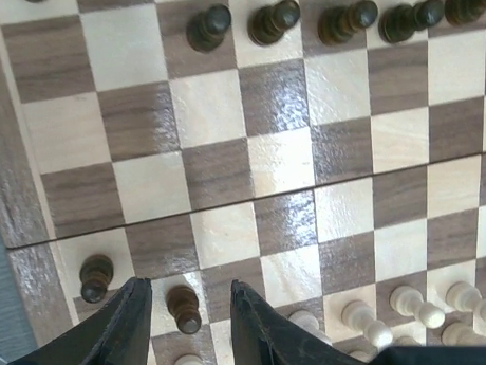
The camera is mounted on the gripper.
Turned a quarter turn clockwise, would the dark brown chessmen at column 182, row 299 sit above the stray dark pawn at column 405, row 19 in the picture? yes
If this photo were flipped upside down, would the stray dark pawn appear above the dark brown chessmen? no
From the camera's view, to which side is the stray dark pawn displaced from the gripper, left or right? right
